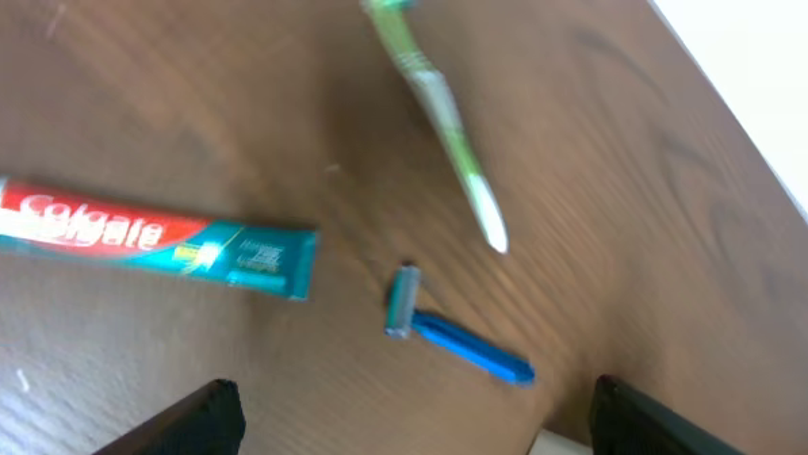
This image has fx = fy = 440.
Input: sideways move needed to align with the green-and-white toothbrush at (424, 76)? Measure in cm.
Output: About 1.1 centimetres right.
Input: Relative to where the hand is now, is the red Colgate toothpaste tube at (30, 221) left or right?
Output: Should be left.
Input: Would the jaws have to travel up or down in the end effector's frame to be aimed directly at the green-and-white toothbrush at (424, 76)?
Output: It's up.
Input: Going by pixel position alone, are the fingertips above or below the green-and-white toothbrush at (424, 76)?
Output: The fingertips appear below the green-and-white toothbrush at (424, 76) in the image.
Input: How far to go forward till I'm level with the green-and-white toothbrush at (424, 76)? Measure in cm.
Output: Approximately 21.2 centimetres.
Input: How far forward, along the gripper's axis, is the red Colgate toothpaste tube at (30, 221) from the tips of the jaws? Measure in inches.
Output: Roughly 3.3 inches ahead of the tips.
